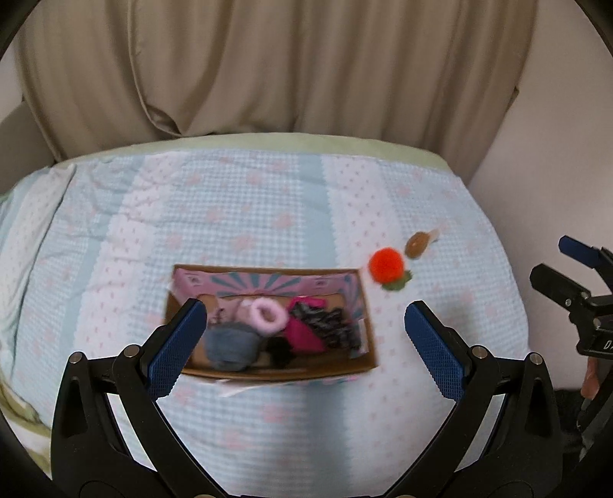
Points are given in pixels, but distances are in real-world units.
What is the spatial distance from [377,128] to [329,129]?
17.9cm

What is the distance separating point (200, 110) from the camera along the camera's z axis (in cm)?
64.2

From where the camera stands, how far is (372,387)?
1.132ft

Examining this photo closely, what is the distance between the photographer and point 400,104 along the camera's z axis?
0.727 m

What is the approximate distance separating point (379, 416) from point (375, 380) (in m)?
0.071

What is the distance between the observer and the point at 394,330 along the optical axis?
16.27 inches

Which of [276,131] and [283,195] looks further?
[276,131]

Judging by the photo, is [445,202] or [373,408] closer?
[373,408]

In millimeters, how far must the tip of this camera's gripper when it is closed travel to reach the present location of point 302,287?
263

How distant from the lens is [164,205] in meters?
0.537

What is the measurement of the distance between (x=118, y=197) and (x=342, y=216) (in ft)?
2.165

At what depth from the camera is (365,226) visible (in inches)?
21.75

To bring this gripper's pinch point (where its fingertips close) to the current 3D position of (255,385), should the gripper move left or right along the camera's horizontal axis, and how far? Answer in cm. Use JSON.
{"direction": "left", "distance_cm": 6.9}

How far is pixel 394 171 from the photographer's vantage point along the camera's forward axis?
68.8 cm

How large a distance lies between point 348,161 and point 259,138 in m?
0.307

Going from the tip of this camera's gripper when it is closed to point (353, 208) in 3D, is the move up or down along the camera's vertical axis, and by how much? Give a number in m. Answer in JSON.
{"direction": "up", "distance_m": 0.110}

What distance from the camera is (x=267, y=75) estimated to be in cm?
59.5

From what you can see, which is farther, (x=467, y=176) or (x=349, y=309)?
(x=467, y=176)

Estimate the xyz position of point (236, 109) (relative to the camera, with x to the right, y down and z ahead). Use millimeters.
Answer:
(-222, -413, 656)

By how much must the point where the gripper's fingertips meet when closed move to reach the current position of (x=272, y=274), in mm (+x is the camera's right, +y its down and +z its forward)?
(-50, 19, 227)

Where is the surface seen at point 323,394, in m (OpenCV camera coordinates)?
(0.029, 0.263, 0.335)

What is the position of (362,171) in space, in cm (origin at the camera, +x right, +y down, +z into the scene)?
(16.7, -19.9, 66.8)

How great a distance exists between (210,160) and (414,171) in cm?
64.6

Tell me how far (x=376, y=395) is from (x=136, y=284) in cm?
52.4

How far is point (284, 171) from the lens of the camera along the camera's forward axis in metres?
0.639

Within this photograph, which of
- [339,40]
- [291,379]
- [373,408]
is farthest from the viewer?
[339,40]

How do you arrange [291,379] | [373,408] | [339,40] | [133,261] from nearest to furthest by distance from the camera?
[291,379]
[373,408]
[133,261]
[339,40]
